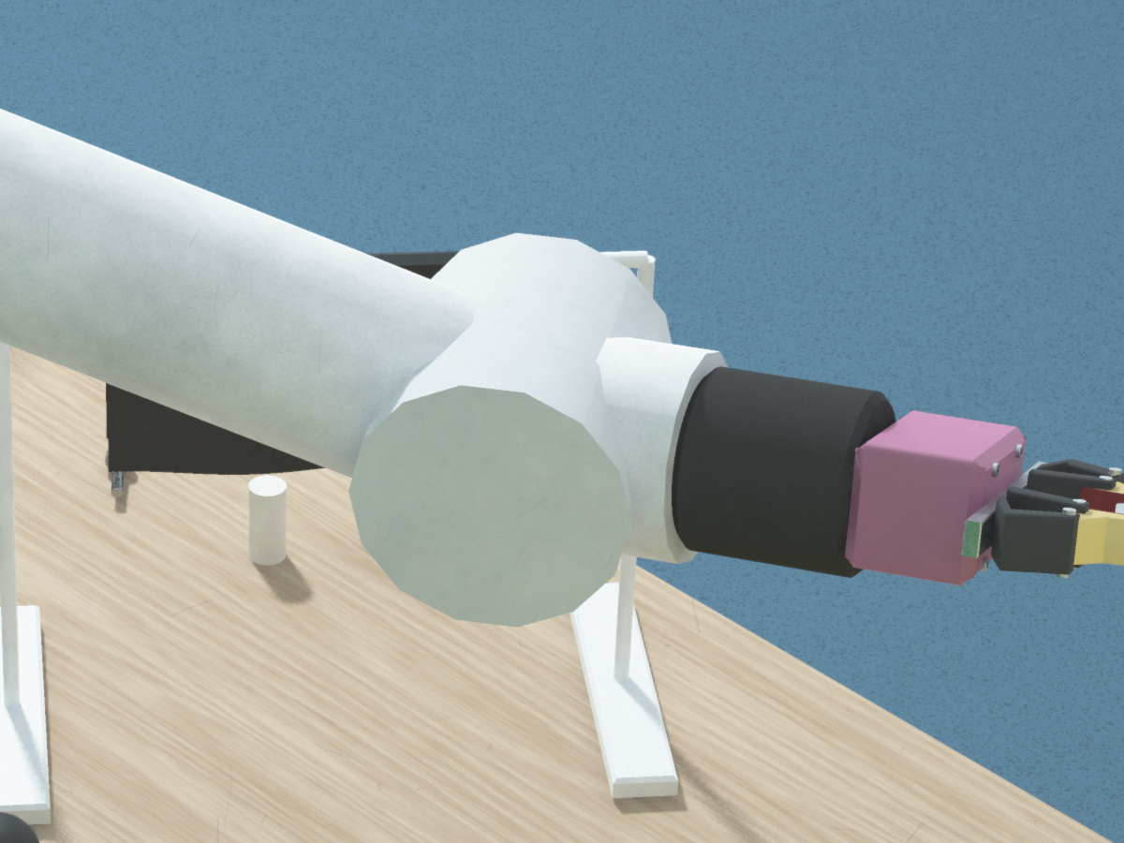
Q1. When you look at this picture and think about how far things are from the camera, which would you say is nearer, pixel (4, 476) or pixel (459, 611)?
(a) pixel (459, 611)
(b) pixel (4, 476)
A1. a

Q2. Quick one: depth of the cylinder at pixel (267, 520)?
(a) 2.15m
(b) 0.45m
(c) 1.28m
(d) 0.76m
A2. a

Q3. Of pixel (519, 205) and pixel (470, 413), which one is farther from the camera?
(a) pixel (519, 205)
(b) pixel (470, 413)
A3. a

Q4. What is the depth value of pixel (510, 624)?
(a) 1.58m
(b) 5.34m
(c) 0.86m
(d) 2.90m
A4. a

Q5. If you stretched a string from the cylinder at pixel (267, 520) straight to pixel (470, 413), how long would it be?
(a) 1.18m
(b) 0.62m
A5. b

Q6. Report the depth value at pixel (913, 207).
(a) 0.53m
(b) 1.02m
(c) 1.96m
(d) 3.76m
A6. d

